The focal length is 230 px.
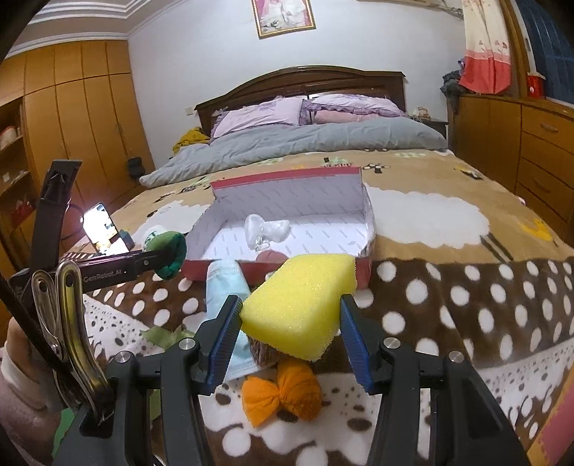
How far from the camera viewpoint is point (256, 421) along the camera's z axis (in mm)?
141

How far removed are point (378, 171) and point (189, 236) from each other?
53.2cm

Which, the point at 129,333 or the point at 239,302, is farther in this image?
the point at 129,333

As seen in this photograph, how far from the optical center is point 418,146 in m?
0.828

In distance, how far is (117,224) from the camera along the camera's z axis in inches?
29.46

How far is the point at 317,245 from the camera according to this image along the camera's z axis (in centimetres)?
33.2

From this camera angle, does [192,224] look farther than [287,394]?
Yes

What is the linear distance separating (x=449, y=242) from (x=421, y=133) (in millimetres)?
768

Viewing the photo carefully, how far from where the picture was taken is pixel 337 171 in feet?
1.101

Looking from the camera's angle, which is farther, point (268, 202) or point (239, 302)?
point (268, 202)

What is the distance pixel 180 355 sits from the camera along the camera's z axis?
66 millimetres

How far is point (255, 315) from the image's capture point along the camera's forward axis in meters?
0.108

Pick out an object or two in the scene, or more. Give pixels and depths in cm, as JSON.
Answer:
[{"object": "yellow sponge", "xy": [300, 305], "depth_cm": 10.8}]

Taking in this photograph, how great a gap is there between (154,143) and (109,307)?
9.293ft

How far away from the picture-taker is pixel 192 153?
53.96 inches

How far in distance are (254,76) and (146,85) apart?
144.4 centimetres

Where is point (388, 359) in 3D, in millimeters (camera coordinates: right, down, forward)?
(36, 45, 66)

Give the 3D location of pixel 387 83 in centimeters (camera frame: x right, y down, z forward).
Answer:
(91.9, -140.0, 163.4)
